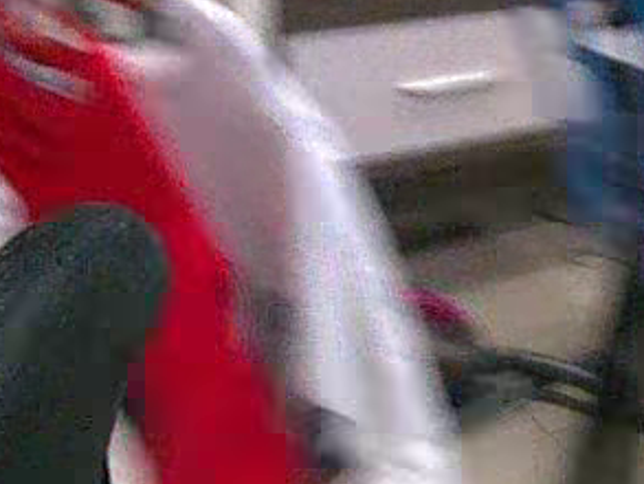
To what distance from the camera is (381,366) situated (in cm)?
44.0

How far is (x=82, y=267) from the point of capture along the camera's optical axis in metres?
0.083

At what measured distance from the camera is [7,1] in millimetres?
501

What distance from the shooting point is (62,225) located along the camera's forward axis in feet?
0.293

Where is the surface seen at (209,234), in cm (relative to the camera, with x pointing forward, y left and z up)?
(43.5, 5.3, 0.4)

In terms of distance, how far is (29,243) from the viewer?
0.088 metres

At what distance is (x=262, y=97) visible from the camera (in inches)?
16.38

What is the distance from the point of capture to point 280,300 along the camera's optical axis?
0.437 m

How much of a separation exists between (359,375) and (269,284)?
0.062 m

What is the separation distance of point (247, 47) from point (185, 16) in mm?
38

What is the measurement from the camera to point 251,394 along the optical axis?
17.53 inches

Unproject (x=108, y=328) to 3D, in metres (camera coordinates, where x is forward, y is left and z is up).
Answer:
(0.085, 0.020, -0.008)

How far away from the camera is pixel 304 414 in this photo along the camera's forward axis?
0.450 metres

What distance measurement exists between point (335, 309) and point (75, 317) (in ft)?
1.143

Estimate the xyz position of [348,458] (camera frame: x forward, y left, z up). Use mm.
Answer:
(457, -14, -108)
